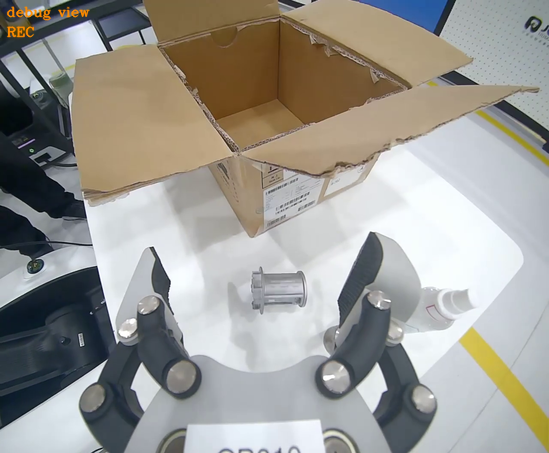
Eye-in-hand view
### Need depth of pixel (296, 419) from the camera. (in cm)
5

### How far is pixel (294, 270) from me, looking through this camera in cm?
30

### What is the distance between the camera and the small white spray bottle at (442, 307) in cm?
17

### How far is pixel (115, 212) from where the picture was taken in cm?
35

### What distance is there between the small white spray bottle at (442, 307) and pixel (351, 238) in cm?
16

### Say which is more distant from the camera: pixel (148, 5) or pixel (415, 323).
pixel (148, 5)

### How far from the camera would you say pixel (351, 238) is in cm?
32

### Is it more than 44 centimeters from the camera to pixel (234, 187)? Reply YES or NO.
NO

